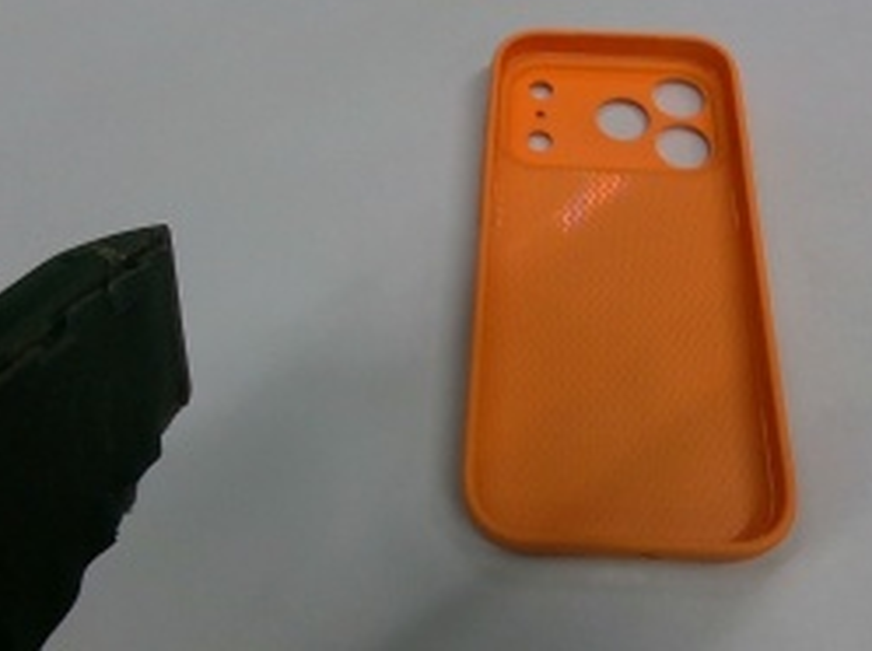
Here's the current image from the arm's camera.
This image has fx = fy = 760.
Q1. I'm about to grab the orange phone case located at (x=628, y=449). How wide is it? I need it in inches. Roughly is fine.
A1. approximately 3 inches

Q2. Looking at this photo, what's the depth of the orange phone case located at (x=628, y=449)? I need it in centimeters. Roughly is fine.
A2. approximately 18 centimeters

